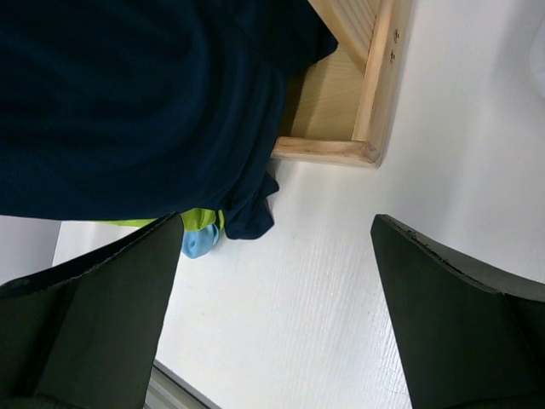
The straight-line distance between the navy shorts at (129,103) and the surface at (501,25) is 33.0 centimeters.
The depth gap between the navy shorts at (129,103) and the farther surface at (272,46) is 6.6 centimeters.
Relative to the camera, the surface at (507,363) sits at a depth of 6.4 centimeters.
In this image, the depth of the surface at (501,25) is roughly 30.7 centimeters.
The Euclidean distance from the surface at (185,286) to the surface at (272,46) measures 33.1 centimeters.
Comparing the surface at (185,286) and the surface at (254,123), the more distant object is the surface at (185,286).
The 3D distance between the surface at (254,123) and the surface at (463,229) comes to 21.2 centimeters.
